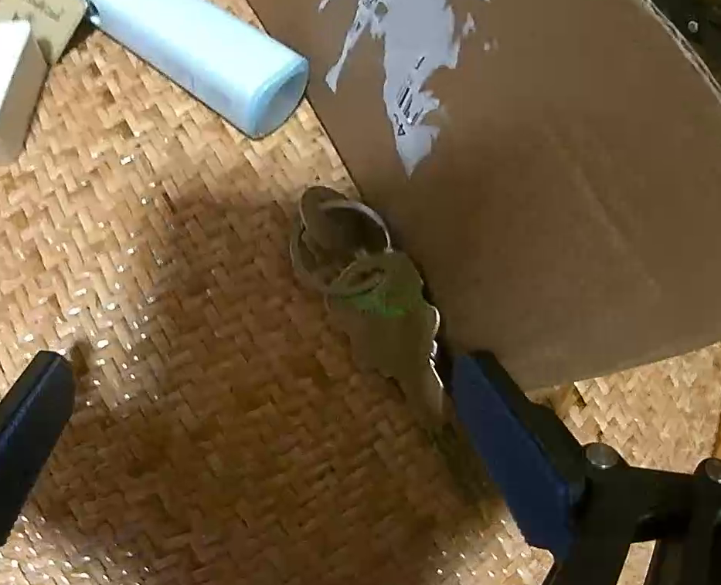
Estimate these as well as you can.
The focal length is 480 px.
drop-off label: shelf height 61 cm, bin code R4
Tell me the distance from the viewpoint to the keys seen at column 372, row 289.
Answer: Somewhere near 13.7 centimeters.
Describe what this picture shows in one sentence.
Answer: A gripper's two dark fingers are spread over a woven straw-coloured surface, with keys on a ring next to a piece of brown cardboard and a light blue cylinder nearby.
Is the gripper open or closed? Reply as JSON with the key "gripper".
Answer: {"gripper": "open"}
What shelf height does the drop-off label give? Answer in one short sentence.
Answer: The shelf height is 61 cm.
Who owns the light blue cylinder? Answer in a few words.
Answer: Can't tell from the photo.
